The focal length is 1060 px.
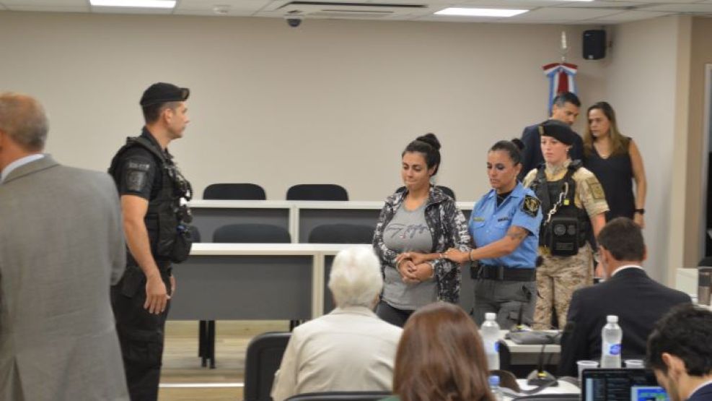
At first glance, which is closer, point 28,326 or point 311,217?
point 28,326

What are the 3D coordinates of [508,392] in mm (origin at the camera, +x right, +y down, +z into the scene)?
(547, 689, 3811)

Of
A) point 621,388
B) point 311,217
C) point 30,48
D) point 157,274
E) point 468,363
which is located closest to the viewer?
point 468,363

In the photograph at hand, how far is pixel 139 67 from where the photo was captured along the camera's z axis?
12031 mm

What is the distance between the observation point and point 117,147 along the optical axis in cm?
1215

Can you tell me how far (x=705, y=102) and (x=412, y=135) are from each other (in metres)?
3.57

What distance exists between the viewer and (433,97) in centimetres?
1253

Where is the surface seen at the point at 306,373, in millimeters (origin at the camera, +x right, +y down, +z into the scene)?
(-158, 556, 3418)

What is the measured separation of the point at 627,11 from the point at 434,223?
5626 millimetres

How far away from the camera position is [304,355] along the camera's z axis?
3432mm

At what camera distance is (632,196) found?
8516 millimetres

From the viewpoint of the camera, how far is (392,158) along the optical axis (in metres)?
12.5

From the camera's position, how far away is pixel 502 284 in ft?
18.0

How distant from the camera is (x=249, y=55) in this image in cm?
1220

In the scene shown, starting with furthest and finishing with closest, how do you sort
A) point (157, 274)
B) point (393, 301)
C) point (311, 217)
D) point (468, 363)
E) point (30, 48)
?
point (30, 48)
point (311, 217)
point (393, 301)
point (157, 274)
point (468, 363)

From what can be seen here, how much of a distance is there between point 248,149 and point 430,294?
7178 mm

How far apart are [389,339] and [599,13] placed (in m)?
7.81

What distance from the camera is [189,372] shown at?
24.3 feet

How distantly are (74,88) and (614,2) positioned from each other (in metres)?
6.05

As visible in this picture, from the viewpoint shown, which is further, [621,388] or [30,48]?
[30,48]

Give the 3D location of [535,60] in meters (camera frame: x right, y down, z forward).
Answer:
(2.14, -1.66, 12.61)

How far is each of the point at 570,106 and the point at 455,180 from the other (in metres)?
4.80

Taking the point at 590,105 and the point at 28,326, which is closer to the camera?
the point at 28,326
